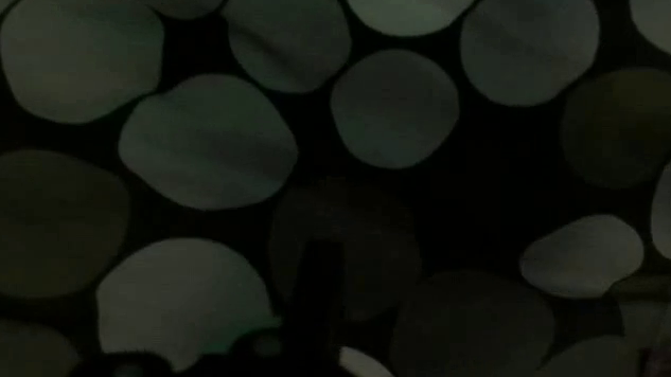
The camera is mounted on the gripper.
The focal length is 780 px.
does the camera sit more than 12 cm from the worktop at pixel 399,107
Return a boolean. True
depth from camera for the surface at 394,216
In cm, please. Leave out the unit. 24.8
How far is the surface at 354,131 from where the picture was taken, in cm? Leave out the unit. 24.0
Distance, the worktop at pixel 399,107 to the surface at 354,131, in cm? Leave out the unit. 1.6
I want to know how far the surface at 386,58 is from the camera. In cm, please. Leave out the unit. 23.3
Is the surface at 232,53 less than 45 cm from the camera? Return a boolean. True
